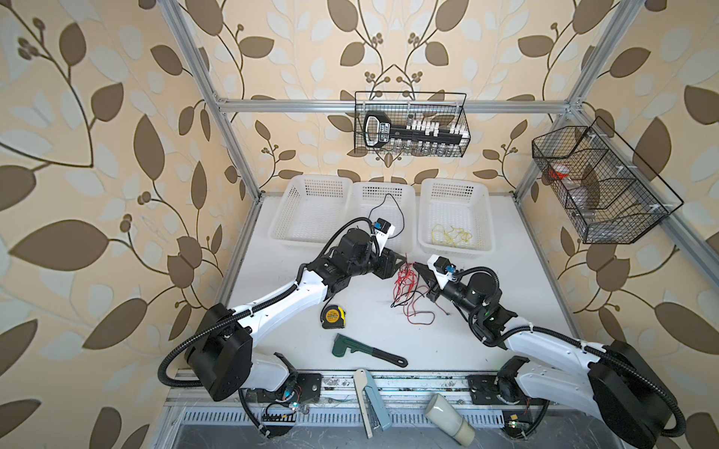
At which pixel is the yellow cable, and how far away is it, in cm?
(456, 237), 105.8 cm
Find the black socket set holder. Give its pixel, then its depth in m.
(379, 130), 0.853 m
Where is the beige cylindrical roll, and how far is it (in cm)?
(437, 411), 67.2 cm
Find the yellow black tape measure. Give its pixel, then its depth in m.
(334, 317), 0.852 m
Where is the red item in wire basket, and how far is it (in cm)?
(561, 175), 82.4 cm
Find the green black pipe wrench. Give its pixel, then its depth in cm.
(342, 342), 81.9 cm
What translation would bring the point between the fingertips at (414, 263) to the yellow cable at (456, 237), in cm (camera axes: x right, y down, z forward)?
20.8, -5.9, 28.6
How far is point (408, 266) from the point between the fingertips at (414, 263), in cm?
1.8
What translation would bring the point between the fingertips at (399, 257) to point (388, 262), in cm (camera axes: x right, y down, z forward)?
-3.9, -0.1, -10.4
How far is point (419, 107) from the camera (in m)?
0.914
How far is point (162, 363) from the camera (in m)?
0.390
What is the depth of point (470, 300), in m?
0.629
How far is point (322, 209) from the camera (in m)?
1.182
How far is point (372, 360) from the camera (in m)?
0.799
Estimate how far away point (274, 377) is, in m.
0.605
